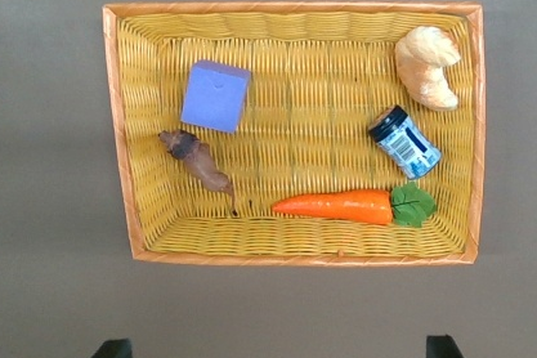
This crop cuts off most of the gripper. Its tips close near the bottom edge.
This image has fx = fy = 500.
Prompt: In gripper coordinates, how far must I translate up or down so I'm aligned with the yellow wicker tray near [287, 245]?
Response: Down: 8.3 cm.

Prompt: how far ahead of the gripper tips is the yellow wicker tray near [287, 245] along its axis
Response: Around 40.8 cm.

